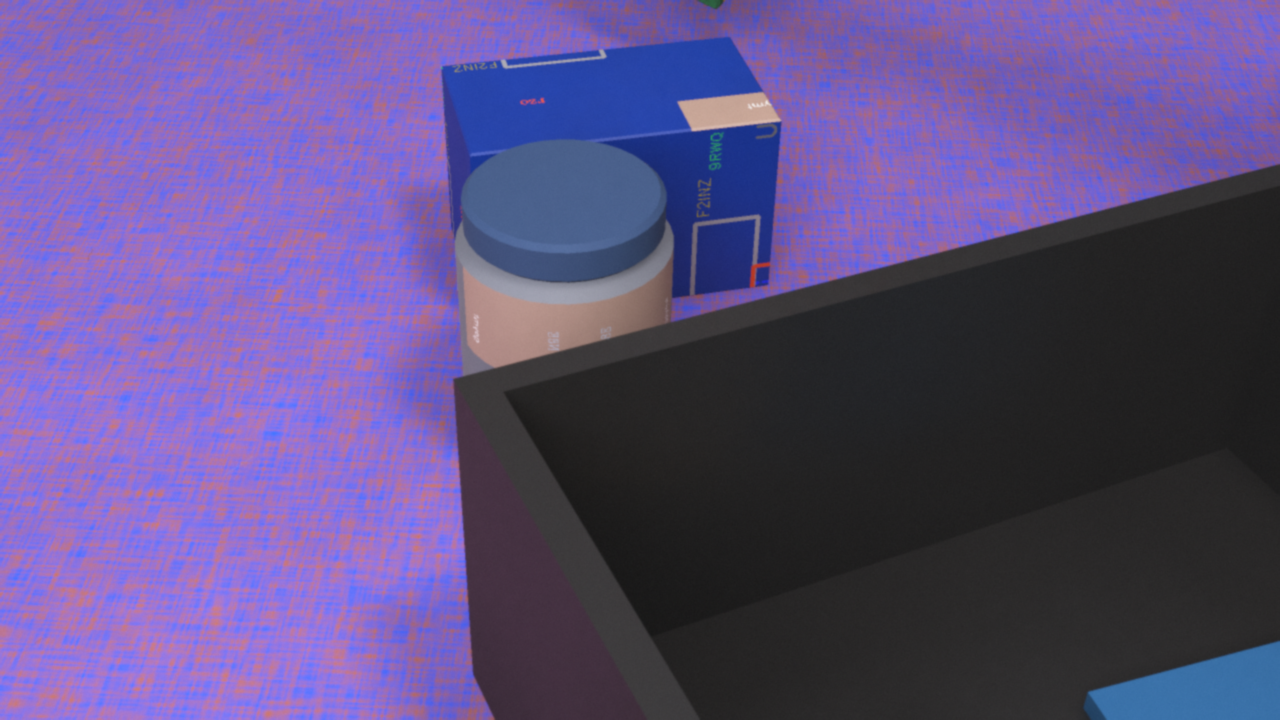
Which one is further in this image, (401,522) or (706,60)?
(706,60)

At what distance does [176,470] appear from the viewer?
59.6cm

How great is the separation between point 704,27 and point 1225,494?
39.7 centimetres

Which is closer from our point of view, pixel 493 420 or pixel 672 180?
pixel 493 420

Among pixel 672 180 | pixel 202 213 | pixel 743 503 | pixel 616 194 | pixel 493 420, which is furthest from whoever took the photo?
pixel 202 213

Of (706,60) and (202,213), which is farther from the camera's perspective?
(202,213)

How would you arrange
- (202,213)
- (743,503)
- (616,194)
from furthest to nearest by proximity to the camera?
1. (202,213)
2. (616,194)
3. (743,503)

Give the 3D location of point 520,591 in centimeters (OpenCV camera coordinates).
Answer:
(-3.1, 6.1, 43.8)

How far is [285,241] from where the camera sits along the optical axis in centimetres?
71.0

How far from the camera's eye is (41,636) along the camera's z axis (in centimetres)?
53.3

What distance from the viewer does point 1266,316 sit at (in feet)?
1.88

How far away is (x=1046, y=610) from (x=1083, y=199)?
26.2cm

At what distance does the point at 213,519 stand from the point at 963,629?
258 mm

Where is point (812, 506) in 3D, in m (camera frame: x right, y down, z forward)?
(0.055, 0.047, 0.529)

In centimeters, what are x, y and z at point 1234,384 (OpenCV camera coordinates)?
(21.0, 0.9, 58.9)

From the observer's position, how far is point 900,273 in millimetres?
491

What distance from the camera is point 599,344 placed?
1.516ft

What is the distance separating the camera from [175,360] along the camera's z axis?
0.65 m

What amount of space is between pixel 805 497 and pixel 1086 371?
0.10 metres

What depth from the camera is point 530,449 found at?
42.7cm

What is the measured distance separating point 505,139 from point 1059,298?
0.22m

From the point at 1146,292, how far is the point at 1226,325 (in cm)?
4.7

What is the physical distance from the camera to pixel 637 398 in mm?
468
